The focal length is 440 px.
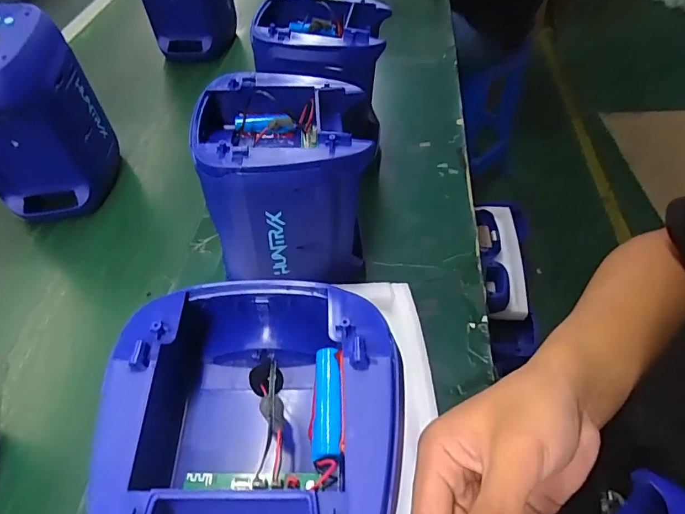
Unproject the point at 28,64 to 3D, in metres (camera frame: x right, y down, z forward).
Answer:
(-0.387, -0.237, 0.524)

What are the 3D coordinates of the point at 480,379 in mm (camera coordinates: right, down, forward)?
(148, 132, 480)

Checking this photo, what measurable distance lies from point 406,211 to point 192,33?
2.272 feet

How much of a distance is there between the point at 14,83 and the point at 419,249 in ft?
1.797

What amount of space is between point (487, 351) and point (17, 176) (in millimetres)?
680

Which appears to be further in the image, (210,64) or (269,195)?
(210,64)

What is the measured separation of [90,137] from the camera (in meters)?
0.640

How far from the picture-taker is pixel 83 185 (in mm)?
652

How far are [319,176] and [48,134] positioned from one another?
429 mm

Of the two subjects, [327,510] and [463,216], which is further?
[463,216]

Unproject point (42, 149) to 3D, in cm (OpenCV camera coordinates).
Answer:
(-42.0, -14.9, 59.6)

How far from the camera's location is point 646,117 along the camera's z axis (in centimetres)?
217.2

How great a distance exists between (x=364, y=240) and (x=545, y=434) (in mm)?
396

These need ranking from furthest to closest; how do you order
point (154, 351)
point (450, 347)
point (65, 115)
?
1. point (65, 115)
2. point (450, 347)
3. point (154, 351)

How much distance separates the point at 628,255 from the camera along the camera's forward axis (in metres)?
0.399

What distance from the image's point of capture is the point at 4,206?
2.087 ft

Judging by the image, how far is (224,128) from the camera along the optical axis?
0.512 m

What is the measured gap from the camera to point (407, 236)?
0.619m

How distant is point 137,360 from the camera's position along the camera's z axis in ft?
0.799

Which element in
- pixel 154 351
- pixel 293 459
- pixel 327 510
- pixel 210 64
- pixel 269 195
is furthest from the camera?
pixel 210 64

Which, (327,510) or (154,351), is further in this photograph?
(154,351)

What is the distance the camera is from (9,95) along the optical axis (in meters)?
0.520

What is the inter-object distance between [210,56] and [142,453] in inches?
36.05
